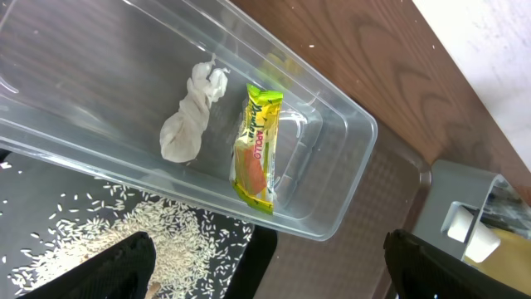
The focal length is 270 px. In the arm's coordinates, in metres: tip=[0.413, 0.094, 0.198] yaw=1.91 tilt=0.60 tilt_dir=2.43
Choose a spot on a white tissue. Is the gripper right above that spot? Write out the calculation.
White tissue: at (183, 129)
Going straight down, the gripper lands at: (167, 157)
Error right in the picture ≈ 0.016 m
Error up in the picture ≈ 0.025 m
Picture right, in the arm's axes = (cos(yaw), sin(yaw)) = (cos(1.91), sin(1.91)) = (-0.333, 0.943)
Picture up, in the arm's axes = (-sin(yaw), cos(yaw)) = (-0.943, -0.333)
Move = error right · picture right + error up · picture up = 0.016 · (-0.333, 0.943) + 0.025 · (-0.943, -0.333) = (-0.029, 0.007) m
New position = tip + move = (0.413, 0.094) + (-0.029, 0.007) = (0.384, 0.101) m
Length of the move = √((-0.029)² + 0.007²) = 0.030 m
Lined up (within 0.02 m)? 0.030 ≥ 0.02, so no
